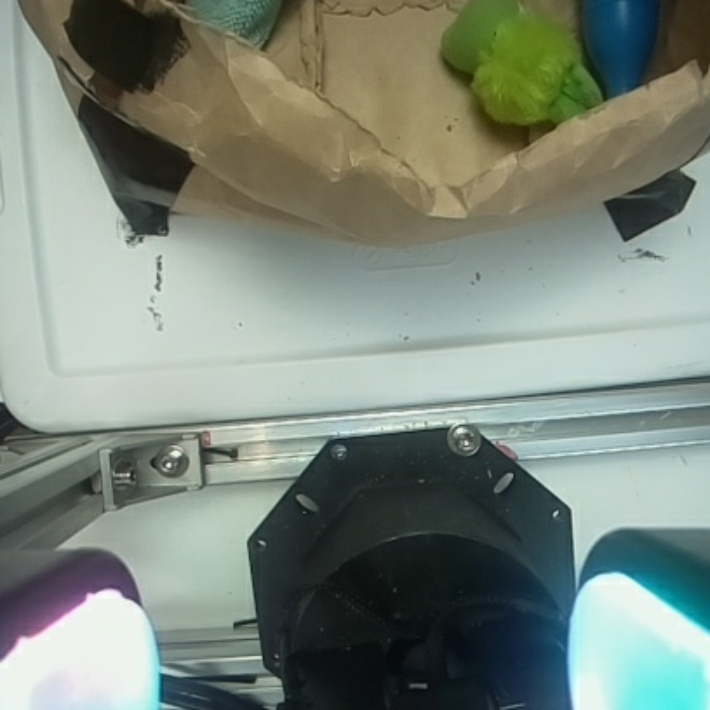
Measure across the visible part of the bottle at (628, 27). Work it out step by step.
Real span ≈ 3.0 cm
Edge pixels: (583, 27), (656, 27)
Span in pixels = 656 - 583 = 73 px
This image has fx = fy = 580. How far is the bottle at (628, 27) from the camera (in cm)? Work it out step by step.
Distance = focal length · real span / span in pixels = 580 · 3.0 / 73 = 23.8 cm
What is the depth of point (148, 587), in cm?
28.2
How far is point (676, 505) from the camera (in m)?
0.263
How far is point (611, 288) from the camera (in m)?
0.253
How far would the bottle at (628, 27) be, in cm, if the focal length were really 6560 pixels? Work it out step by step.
Distance = focal length · real span / span in pixels = 6560 · 3.0 / 73 = 269.6 cm
